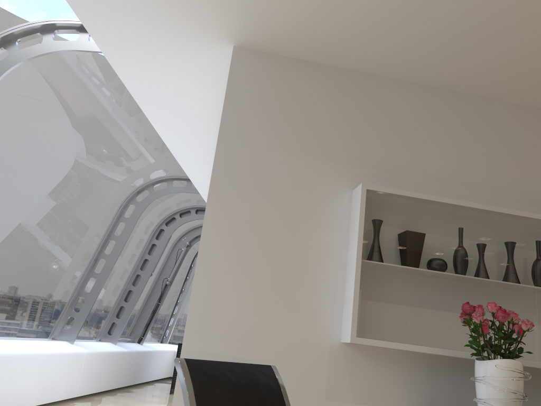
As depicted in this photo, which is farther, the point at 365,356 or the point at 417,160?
the point at 417,160

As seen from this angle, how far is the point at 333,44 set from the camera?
2955 millimetres

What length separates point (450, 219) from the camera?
2.83 metres

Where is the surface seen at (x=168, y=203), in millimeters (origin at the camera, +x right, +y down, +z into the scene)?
(-1749, 14, 8014)

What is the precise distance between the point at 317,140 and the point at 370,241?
29.3 inches

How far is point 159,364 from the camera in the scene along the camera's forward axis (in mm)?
9710

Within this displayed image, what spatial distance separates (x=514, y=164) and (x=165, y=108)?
9.20ft

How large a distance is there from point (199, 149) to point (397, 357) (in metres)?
3.02

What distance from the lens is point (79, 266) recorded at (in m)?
6.44

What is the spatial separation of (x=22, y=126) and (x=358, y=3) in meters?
3.44

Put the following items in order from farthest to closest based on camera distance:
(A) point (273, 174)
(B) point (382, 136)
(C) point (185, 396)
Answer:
(B) point (382, 136) > (A) point (273, 174) > (C) point (185, 396)

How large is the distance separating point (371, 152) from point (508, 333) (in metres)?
1.32

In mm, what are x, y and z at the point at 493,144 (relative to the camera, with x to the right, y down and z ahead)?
(1533, -405, 3218)

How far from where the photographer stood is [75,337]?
6447 mm

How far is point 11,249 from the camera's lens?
16.4ft

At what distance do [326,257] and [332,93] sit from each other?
3.62ft

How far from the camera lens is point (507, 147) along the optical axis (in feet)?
10.6

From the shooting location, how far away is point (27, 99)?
4333mm

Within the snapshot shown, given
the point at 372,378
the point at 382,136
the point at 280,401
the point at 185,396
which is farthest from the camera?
the point at 382,136

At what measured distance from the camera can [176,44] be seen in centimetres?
317

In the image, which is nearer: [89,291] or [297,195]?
[297,195]

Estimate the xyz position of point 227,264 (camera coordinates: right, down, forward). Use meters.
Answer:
(-0.25, 0.35, 2.72)

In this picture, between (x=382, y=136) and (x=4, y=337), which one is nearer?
(x=382, y=136)
